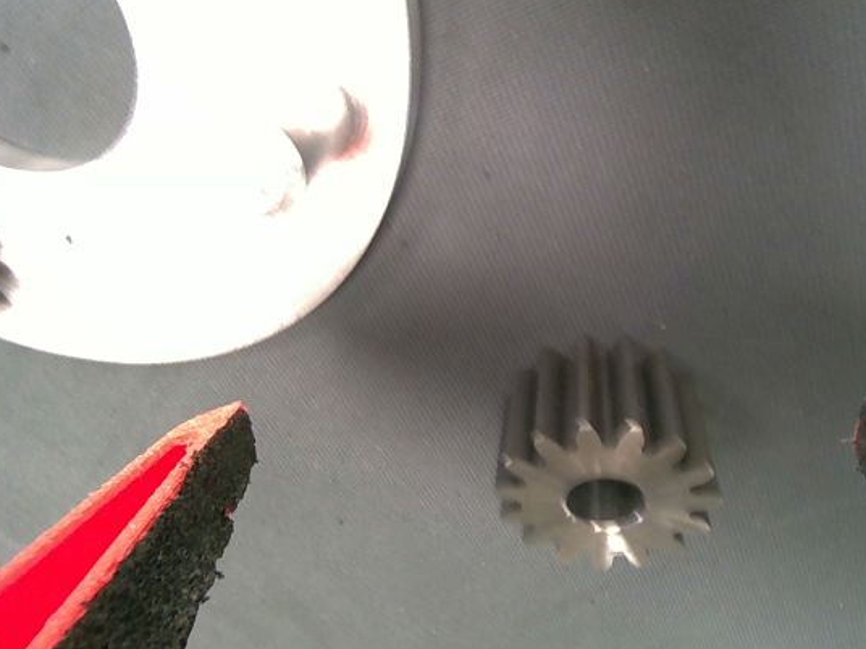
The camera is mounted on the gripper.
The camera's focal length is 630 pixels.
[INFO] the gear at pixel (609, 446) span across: 4.0 centimeters
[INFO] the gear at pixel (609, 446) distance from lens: 10.7 centimeters
